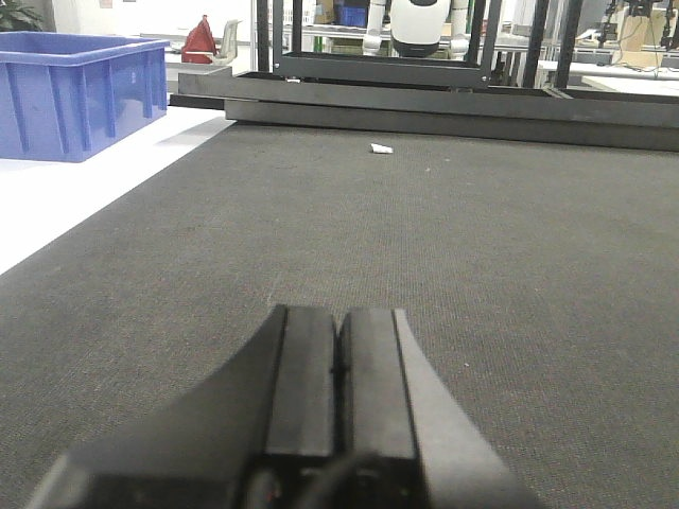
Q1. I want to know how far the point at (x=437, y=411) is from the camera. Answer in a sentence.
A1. Along the camera's viewing axis, the point at (x=437, y=411) is 8.1 centimetres out.

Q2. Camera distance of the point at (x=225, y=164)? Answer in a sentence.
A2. The point at (x=225, y=164) lies at roughly 75.4 centimetres from the camera.

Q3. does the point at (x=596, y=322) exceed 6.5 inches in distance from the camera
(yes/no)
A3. Yes

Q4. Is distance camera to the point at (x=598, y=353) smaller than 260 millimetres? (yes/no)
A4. No

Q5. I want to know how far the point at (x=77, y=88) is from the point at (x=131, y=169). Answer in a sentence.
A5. The estimated distance from the point at (x=131, y=169) to the point at (x=77, y=88) is 14.3 centimetres.

